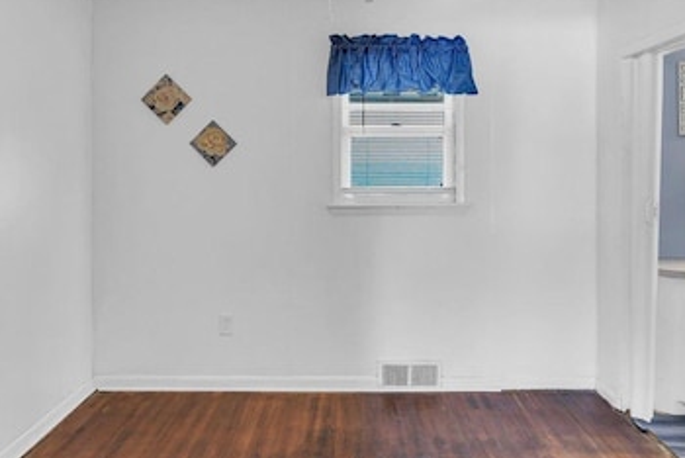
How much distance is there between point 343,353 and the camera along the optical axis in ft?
14.2

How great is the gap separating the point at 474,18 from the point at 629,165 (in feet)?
4.13

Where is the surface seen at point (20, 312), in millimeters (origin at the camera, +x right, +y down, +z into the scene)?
(-1529, 388, 3333)

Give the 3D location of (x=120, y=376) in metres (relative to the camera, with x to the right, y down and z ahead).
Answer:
(-1.37, 0.90, 4.35)

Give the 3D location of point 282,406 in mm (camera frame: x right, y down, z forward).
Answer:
(-342, 1006, 4066)

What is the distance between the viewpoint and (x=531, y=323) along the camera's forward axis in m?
4.29

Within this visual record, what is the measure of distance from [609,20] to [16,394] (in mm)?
3704

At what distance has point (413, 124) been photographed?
4266 millimetres

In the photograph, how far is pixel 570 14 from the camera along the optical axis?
4.13 meters

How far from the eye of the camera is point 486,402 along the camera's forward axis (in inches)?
162

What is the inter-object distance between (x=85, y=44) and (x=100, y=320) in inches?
66.5

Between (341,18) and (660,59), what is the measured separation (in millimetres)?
1820

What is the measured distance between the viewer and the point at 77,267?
4047 mm

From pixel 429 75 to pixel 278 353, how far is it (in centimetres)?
193

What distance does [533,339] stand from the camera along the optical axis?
169 inches

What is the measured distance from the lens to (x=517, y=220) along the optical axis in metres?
4.24

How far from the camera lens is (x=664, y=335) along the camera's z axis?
3.86m

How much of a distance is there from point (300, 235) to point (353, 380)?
940mm
